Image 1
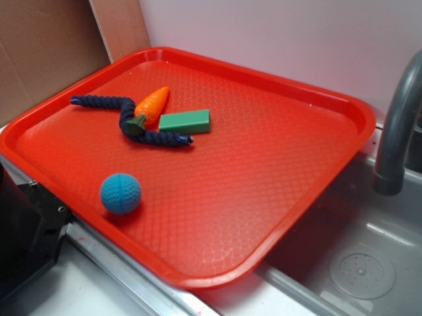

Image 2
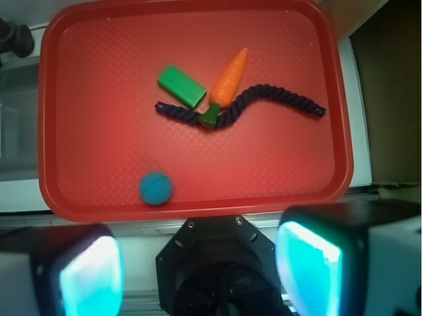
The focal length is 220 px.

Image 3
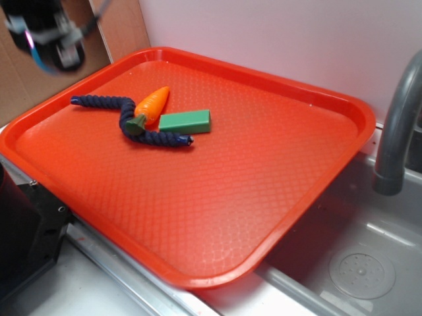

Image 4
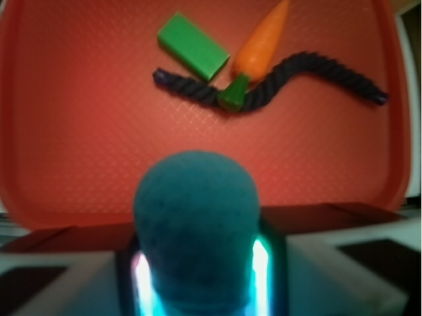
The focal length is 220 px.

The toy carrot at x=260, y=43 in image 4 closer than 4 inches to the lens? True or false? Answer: false
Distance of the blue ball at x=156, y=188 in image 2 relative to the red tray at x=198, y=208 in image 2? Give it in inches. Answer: 2.4 inches
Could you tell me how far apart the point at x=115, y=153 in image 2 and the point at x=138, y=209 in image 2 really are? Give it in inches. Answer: 3.2 inches
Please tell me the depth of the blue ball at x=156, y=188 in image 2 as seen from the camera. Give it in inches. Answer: 10.1 inches
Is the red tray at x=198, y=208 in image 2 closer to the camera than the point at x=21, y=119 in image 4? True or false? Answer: false
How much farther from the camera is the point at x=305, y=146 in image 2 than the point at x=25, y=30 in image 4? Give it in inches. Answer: 4.0 inches
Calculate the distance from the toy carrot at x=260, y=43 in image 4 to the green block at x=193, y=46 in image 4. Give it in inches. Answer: 2.3 inches
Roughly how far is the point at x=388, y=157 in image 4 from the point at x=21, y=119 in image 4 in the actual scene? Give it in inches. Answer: 14.8 inches
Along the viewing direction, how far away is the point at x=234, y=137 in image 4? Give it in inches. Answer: 8.2 inches
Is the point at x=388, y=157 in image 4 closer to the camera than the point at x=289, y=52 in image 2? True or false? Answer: true
